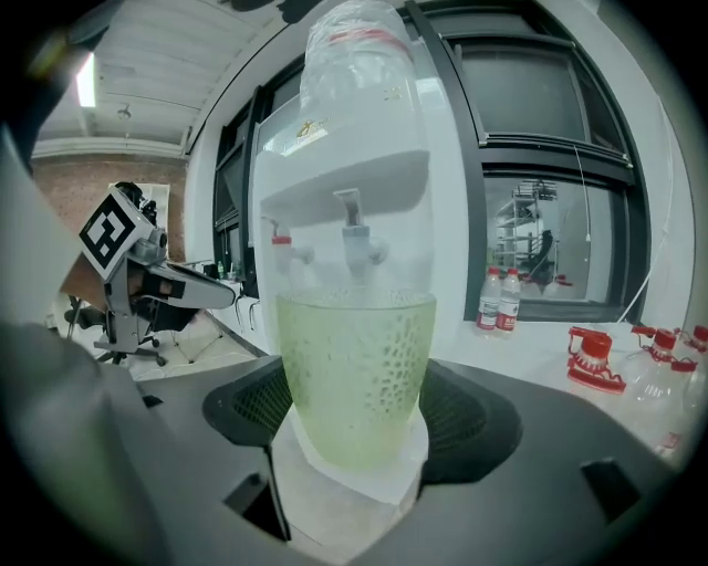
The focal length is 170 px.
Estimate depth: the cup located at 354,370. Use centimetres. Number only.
5.7

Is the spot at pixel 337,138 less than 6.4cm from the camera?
nope

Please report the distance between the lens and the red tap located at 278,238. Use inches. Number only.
7.7

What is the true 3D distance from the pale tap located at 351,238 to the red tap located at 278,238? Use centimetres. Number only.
10.1

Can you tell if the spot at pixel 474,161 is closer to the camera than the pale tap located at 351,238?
nope

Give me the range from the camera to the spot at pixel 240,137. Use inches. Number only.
60.2

